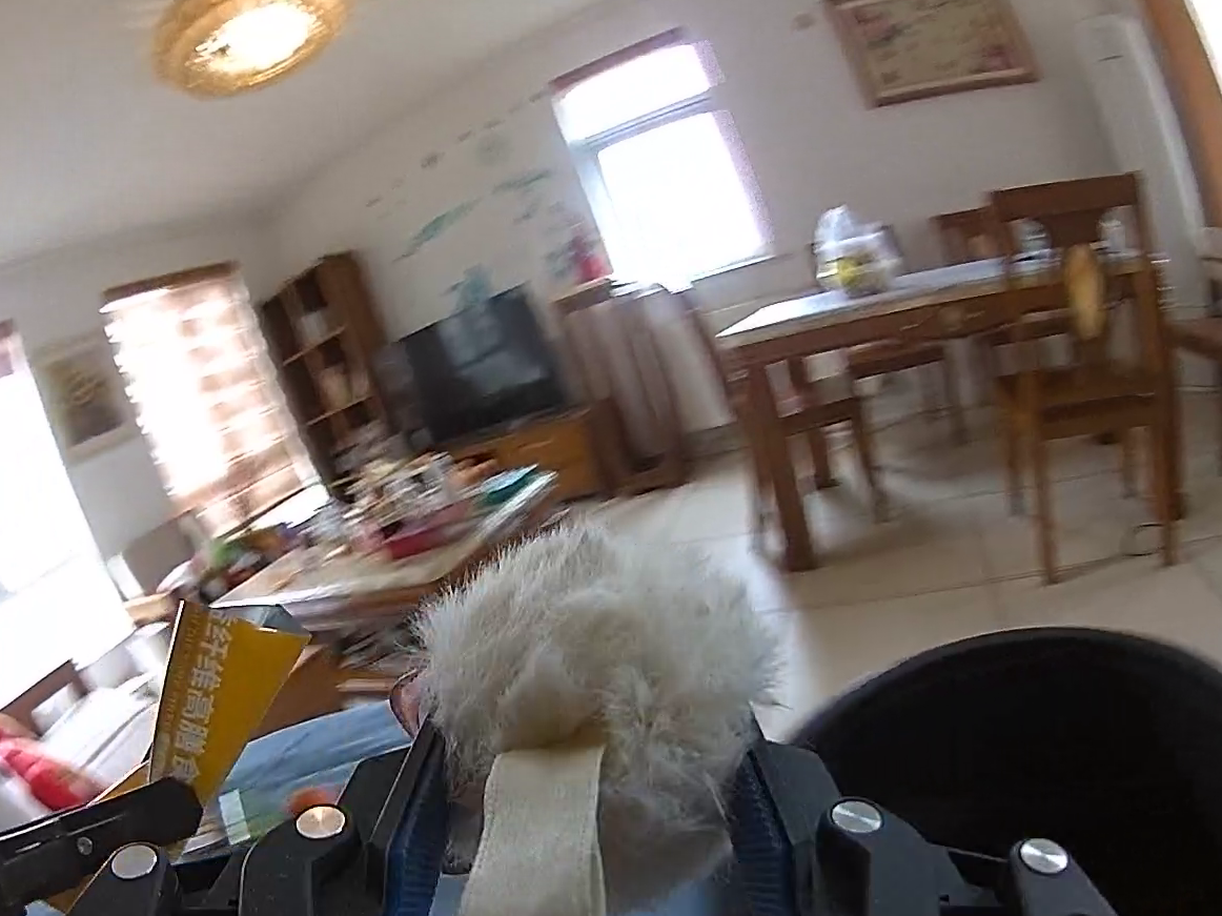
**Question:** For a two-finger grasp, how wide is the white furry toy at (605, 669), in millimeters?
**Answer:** 47 mm

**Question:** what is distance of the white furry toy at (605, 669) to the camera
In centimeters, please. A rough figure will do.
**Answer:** 9 cm

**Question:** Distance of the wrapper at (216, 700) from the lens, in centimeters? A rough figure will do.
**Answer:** 19 cm

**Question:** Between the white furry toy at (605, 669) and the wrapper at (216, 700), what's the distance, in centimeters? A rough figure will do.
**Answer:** 16 cm

